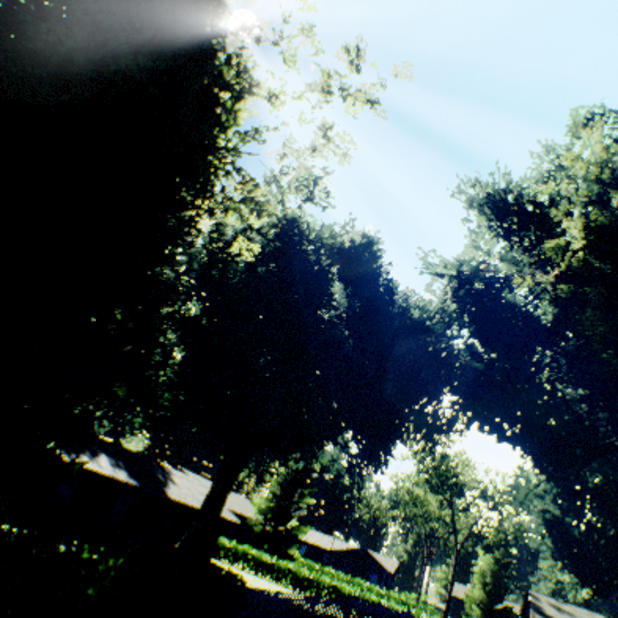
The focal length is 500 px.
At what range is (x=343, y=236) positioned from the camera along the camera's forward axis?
38.3m

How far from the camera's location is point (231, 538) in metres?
64.5

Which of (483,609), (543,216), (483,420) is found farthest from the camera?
(483,609)

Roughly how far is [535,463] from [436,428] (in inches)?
293

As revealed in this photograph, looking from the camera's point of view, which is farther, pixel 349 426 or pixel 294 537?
pixel 294 537

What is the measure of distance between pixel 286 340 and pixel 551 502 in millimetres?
24354

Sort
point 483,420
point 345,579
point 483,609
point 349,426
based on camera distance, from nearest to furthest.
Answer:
point 483,420
point 349,426
point 483,609
point 345,579

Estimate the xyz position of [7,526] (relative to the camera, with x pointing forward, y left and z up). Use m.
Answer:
(25.34, 13.32, -9.78)

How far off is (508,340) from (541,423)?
5.35 metres

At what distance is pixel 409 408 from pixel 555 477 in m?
12.5

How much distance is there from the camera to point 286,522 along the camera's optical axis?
67.4 meters

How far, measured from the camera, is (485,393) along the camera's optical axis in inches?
1052

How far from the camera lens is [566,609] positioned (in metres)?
42.7

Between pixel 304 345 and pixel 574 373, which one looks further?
pixel 304 345

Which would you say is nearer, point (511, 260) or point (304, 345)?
point (511, 260)

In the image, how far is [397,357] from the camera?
33737mm

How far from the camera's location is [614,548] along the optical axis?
31.4 meters

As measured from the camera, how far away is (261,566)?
160 feet

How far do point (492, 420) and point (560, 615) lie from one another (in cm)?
2754

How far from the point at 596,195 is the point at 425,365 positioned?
47.5ft

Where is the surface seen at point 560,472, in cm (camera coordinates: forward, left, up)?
(2675, -1426, -928)

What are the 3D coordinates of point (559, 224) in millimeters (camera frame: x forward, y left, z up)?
(29853, -15933, 5404)

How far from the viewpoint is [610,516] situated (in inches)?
1437
